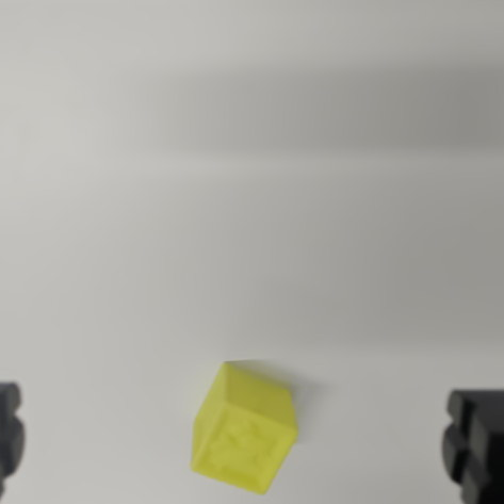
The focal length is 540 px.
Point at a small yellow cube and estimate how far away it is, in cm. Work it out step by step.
Location: (245, 423)
Endpoints: (224, 481), (266, 380)
Size in the image = √((266 - 224)² + (481 - 380)²) = 109 px
Actual size ≈ 7.4 cm
Distance from the camera = focal length · actual size / size in the image = 540 · 7.4 / 109 = 36.7 cm
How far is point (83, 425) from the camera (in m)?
0.408
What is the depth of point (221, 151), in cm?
34.8
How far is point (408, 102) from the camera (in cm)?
34.2
